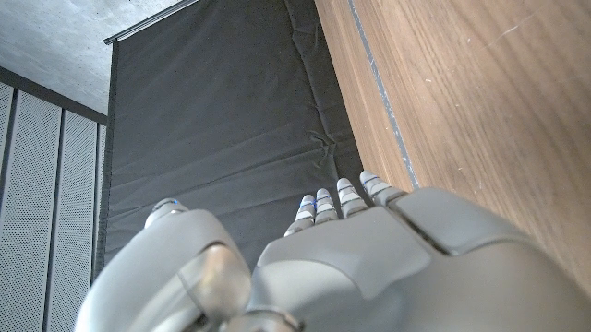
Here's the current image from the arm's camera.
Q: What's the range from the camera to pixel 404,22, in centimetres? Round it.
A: 21 centimetres.
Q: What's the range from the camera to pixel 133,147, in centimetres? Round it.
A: 70 centimetres.
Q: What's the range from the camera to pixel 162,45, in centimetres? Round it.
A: 80 centimetres.
